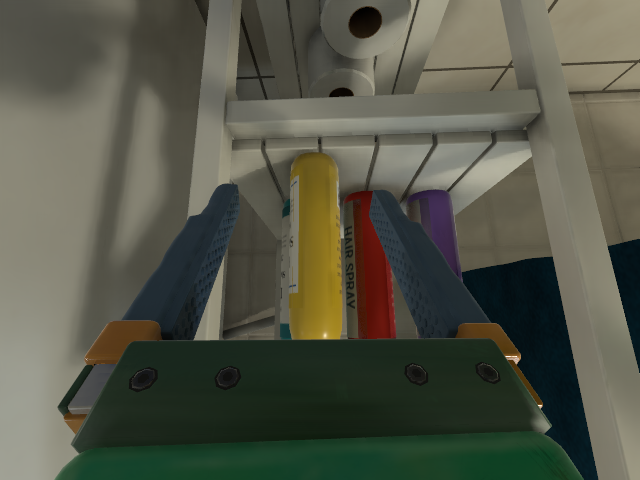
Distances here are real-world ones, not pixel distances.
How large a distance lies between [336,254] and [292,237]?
0.039 m

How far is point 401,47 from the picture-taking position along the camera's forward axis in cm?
50.2

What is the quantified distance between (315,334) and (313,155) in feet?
0.471

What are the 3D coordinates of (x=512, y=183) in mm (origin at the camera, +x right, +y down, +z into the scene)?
(500, -147, 751)

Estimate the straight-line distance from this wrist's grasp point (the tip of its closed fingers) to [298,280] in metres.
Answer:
0.077

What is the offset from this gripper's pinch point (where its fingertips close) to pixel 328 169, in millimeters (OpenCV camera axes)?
(15, -37, 78)

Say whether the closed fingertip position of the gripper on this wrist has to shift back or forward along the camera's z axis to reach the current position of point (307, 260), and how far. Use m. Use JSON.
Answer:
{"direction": "forward", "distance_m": 0.056}

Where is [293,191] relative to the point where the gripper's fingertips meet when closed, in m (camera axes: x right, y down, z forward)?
(-0.015, -0.018, 0.079)

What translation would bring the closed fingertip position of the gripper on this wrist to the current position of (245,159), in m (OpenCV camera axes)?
(-0.059, -0.049, 0.092)

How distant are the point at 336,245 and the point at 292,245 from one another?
3.6 cm

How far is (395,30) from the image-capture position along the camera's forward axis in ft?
1.202

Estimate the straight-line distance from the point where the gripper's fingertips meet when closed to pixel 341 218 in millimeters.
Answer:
264

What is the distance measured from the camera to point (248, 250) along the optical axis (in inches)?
29.04

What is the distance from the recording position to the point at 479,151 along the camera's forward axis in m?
0.250

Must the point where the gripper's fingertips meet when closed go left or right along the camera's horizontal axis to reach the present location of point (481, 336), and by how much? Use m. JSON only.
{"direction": "right", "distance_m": 0.052}

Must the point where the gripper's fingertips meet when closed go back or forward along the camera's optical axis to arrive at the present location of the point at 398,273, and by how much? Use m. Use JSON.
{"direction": "back", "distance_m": 0.045}

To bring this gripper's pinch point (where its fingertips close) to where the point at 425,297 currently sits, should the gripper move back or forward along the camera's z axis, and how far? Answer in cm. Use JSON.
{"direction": "back", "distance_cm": 7.0}

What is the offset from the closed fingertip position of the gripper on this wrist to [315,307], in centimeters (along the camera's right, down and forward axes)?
(0.5, 7.3, 4.7)

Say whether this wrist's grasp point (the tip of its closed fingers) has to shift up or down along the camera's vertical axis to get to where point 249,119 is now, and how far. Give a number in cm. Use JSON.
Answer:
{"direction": "up", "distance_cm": 7.2}

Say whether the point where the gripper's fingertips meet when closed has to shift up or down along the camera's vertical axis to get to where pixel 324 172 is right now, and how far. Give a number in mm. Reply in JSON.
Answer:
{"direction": "up", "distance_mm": 33}
